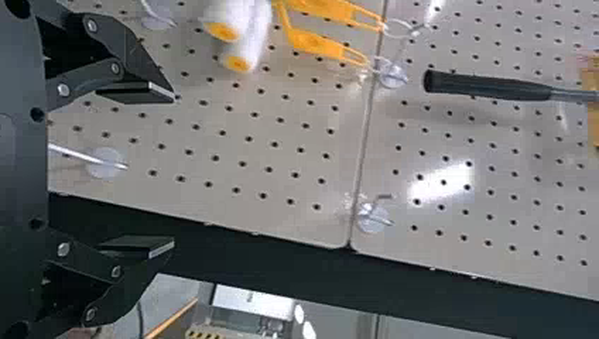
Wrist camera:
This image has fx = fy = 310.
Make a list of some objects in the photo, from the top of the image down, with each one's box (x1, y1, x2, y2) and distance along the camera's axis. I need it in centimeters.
white paint roller: [219, 0, 273, 73]; 32.1 cm
white paint roller: [199, 0, 254, 42]; 26.2 cm
yellow plastic handle: [273, 1, 369, 66]; 33.9 cm
metal pegboard hook: [377, 58, 410, 89]; 37.0 cm
metal pegboard hook: [48, 143, 129, 170]; 29.4 cm
metal pegboard hook: [357, 194, 396, 234]; 33.2 cm

